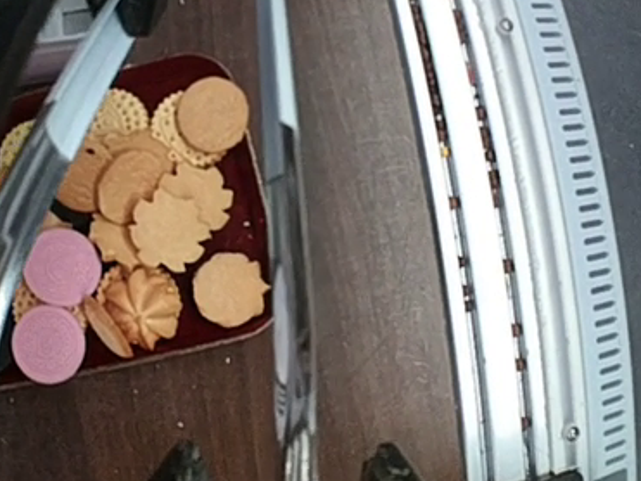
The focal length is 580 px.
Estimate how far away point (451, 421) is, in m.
0.32
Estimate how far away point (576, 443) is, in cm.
31.9
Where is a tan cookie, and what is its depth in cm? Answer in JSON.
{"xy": [227, 288], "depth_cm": 31.4}
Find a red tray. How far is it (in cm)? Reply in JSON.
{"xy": [158, 80], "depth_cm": 33.9}
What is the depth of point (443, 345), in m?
0.33
